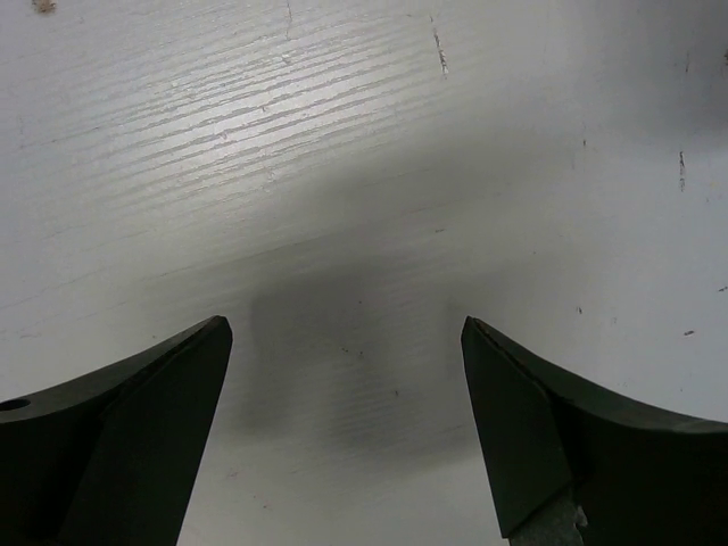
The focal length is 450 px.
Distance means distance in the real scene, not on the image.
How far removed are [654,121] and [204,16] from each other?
162mm

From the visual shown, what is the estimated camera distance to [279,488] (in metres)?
0.191

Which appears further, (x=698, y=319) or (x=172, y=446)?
(x=698, y=319)

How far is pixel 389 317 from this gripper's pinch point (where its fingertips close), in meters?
0.030

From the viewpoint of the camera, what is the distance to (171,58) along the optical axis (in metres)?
0.144

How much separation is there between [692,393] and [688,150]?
0.106 m

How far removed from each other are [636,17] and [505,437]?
0.150m

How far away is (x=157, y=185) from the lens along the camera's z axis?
0.155m

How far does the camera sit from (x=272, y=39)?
0.146 m

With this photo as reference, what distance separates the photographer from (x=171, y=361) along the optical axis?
0.105 m

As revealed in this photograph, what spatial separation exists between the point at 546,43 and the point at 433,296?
0.098 metres

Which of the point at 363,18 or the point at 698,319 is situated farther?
the point at 698,319

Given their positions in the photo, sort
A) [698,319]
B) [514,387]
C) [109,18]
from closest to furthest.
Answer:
[514,387] → [109,18] → [698,319]

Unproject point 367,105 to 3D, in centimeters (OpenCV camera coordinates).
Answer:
(0.1, -6.0, 15.3)

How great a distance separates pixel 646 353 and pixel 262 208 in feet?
0.555

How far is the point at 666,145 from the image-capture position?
0.165m

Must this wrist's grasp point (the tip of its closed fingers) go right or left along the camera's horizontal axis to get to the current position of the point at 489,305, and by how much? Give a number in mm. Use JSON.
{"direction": "right", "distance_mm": 56}

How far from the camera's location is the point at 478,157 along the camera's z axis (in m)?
0.161

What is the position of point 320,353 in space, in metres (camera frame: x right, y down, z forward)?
(-0.017, 0.029, 0.176)

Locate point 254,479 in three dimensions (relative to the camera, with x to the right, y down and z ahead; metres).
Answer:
(-0.047, 0.085, 0.188)

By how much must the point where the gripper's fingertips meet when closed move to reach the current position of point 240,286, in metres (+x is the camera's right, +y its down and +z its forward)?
(-0.040, -0.014, 0.017)

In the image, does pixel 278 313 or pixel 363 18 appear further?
pixel 278 313

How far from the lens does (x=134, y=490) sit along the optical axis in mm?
89

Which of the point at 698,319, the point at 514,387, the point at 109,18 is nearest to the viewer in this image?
the point at 514,387

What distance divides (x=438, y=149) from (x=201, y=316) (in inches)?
4.22

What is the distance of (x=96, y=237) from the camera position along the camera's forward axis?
157 millimetres

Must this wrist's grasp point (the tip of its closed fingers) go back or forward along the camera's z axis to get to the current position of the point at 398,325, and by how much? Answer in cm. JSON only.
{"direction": "forward", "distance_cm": 2.6}
